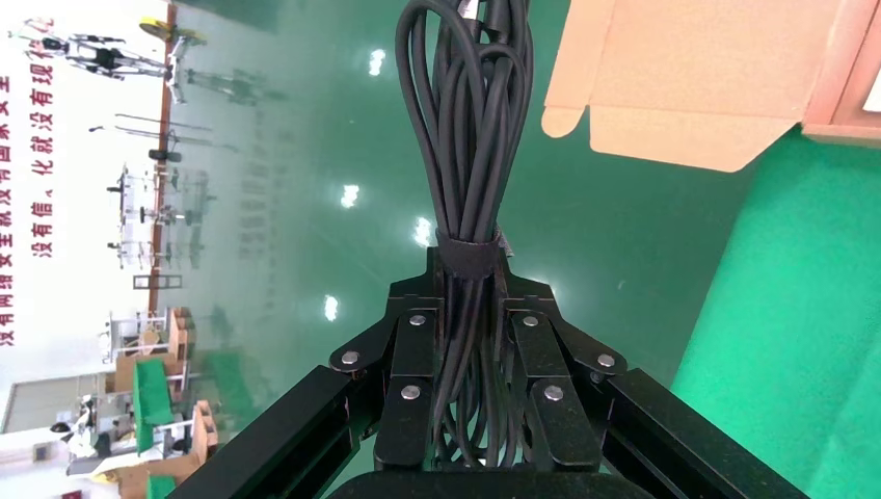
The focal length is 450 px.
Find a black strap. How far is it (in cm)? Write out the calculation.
Position in the image: (469, 259)
Edge pixels: (440, 255), (498, 254)
Apparent size = √((498 − 440)² + (255 − 254)²) = 58 px
True size ≈ 1.9 cm
Depth = focal length × true size / apparent size = 450 × 1.9 / 58 = 14.7 cm
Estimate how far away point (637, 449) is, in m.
0.096
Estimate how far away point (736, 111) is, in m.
0.375
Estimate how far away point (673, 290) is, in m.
0.433
